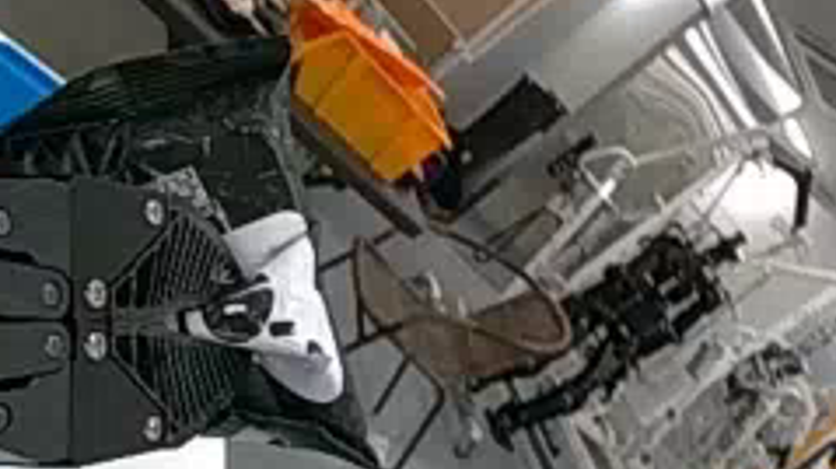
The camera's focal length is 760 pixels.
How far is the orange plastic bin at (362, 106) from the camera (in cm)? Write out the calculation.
Actual span: about 35.5 cm
Opposite edges: (291, 28), (435, 151)
Span in the image = sqrt((435 - 291)^2 + (151 - 28)^2) = 189 px
Distance = focal length * actual span / span in the image = 760 * 35.5 / 189 = 142.8 cm
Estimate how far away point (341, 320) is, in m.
2.916
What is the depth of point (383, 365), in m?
2.960
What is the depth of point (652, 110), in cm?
533.9
